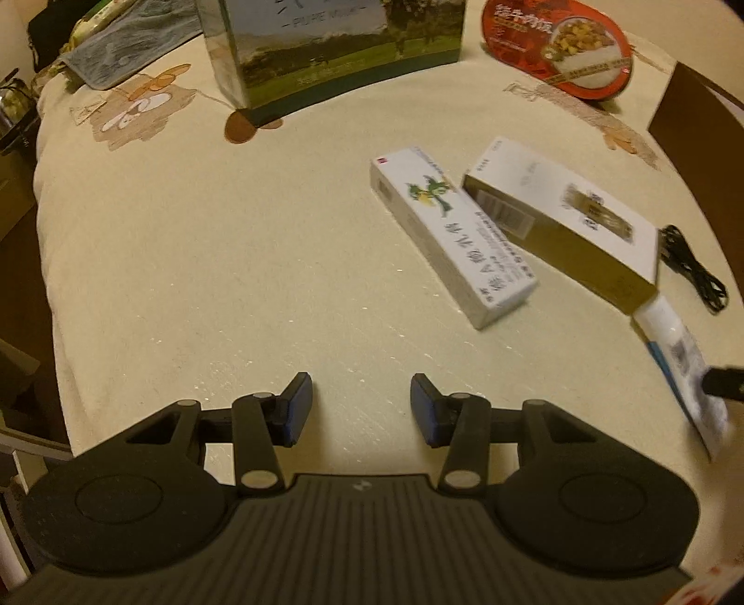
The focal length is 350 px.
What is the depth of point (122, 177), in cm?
27.5
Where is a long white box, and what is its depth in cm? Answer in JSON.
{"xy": [454, 235], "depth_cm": 18.8}
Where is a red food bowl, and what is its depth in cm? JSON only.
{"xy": [558, 47], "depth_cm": 29.8}
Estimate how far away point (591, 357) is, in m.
0.176
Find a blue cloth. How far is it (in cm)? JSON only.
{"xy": [126, 47], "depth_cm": 45.0}
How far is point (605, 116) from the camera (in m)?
0.307
